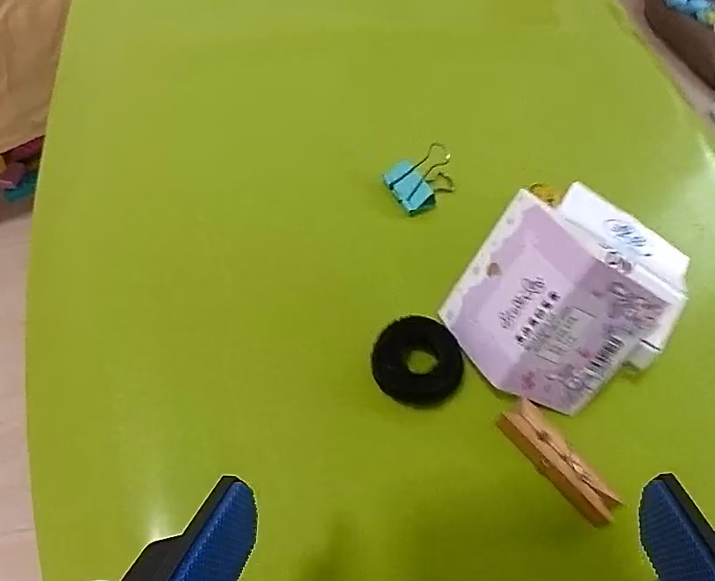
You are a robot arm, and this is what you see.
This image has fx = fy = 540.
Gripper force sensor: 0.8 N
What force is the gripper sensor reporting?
The gripper force sensor reads 0.8 N.

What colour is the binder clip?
The binder clip is light blue with metal handles.

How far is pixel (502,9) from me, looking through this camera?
37.0 centimetres

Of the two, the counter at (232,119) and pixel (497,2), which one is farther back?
Pixel (497,2)

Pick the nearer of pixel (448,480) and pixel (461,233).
Pixel (448,480)

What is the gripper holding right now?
Nothing, it is empty.

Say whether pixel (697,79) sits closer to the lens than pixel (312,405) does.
No

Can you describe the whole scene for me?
Several small items lie on a smooth green surface, including a binder clip, a fuzzy black ring, a wooden clothespin and a pale purple and white printed package. Two blue gripper fingertips show at the bottom of the view. Parts of other things can be seen past the edges of the surface.

